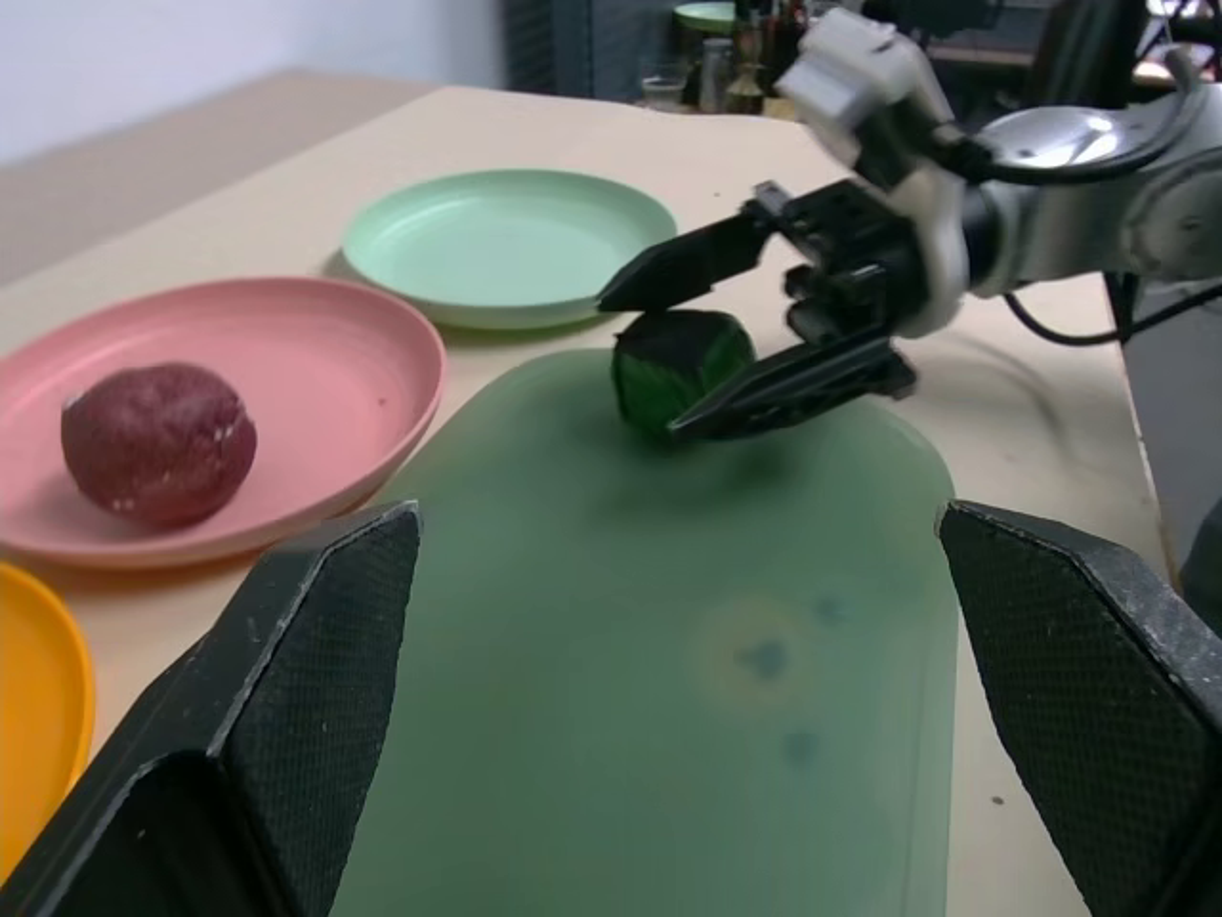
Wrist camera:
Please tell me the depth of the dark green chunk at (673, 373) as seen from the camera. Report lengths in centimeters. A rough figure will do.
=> 28
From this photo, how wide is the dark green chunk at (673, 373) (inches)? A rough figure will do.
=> 2
